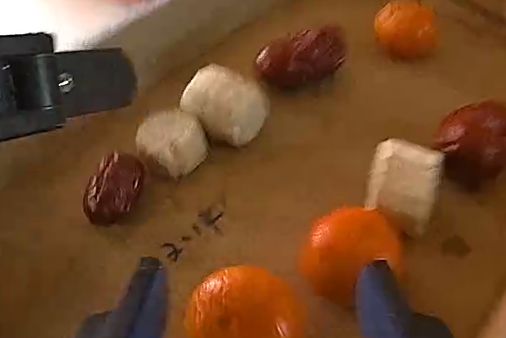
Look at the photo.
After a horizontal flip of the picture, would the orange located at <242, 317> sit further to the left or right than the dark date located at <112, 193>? left
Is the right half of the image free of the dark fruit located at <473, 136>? no
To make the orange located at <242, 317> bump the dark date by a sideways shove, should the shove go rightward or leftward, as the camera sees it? leftward
